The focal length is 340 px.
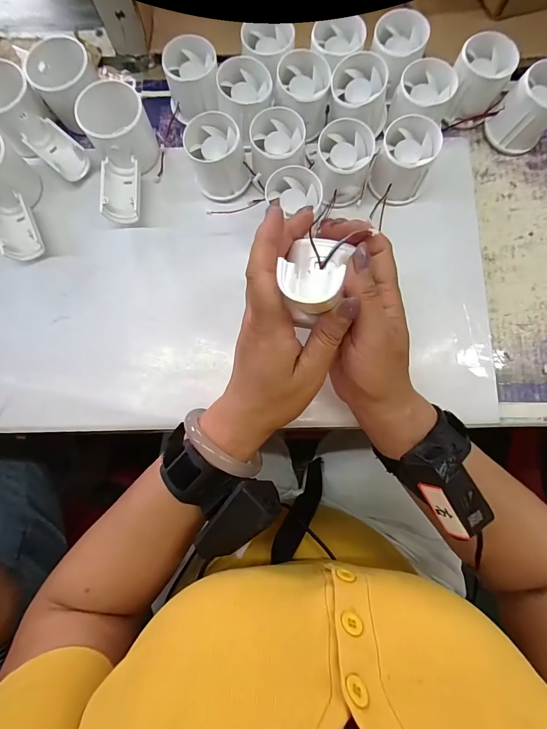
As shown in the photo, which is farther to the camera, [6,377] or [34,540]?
[34,540]

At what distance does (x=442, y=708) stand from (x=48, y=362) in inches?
14.77

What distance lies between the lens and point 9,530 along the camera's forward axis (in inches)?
18.00

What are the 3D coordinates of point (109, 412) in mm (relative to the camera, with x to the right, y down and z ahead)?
(-155, 45, 322)

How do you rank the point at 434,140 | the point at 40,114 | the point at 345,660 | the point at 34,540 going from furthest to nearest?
the point at 34,540, the point at 40,114, the point at 434,140, the point at 345,660

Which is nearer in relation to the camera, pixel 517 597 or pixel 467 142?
pixel 517 597

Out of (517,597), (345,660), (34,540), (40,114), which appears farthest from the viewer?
(34,540)

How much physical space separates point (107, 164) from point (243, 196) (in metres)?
0.133

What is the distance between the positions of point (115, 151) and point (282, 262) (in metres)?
0.255

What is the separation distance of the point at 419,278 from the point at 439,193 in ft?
0.303

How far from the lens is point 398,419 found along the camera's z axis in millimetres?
242

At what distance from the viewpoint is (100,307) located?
0.330m

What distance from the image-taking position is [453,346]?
323 mm

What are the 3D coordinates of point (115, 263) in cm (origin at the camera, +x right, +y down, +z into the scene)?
(-15.7, -10.0, 33.6)

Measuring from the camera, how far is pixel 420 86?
0.320 m

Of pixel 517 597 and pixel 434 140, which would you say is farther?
pixel 434 140

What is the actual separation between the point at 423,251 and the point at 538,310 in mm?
122

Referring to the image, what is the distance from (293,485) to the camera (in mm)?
490

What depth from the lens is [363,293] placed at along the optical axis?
21.7 cm

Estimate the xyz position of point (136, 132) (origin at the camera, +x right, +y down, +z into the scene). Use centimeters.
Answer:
(-12.8, -21.8, 31.8)

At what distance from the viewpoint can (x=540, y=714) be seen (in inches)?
6.47

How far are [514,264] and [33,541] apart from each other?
2.271 ft

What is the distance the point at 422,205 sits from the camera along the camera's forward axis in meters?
0.344
